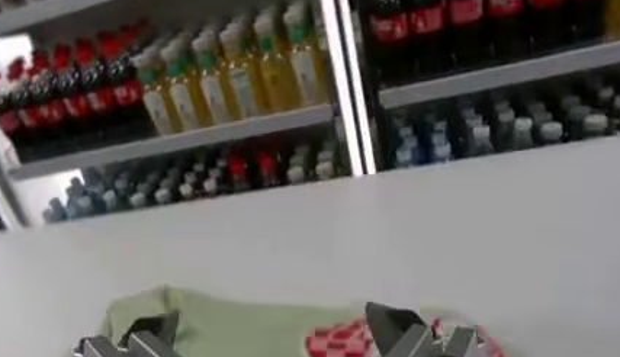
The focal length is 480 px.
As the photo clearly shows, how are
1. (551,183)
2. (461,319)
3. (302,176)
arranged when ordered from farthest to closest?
(302,176), (551,183), (461,319)

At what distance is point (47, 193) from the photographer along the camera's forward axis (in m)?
2.028

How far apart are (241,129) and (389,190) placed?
25.76 inches

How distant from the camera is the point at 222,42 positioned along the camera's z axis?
3.499 feet

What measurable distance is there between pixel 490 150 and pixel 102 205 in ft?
3.274

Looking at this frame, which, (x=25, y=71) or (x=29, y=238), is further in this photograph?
(x=25, y=71)

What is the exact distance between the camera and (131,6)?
1.349 metres

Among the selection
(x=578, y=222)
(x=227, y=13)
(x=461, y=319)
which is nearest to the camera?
(x=461, y=319)

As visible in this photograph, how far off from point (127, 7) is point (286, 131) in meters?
0.580

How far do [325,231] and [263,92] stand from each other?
69.4cm

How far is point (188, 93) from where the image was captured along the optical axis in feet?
3.630

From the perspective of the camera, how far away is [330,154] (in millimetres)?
1196

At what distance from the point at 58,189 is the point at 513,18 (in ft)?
5.941

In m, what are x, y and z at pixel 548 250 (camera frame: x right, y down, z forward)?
(0.179, 0.055, 0.379)

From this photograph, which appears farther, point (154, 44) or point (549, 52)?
point (154, 44)

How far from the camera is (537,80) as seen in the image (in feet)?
4.029

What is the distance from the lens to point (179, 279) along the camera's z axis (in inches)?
17.61

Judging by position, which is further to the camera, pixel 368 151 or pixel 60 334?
pixel 368 151

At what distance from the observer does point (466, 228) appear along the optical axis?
0.424m

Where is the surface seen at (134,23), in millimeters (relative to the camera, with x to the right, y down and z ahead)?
(-502, -440, 1361)

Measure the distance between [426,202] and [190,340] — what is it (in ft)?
0.840

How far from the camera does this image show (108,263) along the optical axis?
50.2cm

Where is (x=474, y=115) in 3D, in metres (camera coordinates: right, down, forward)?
(0.374, -0.143, 1.166)
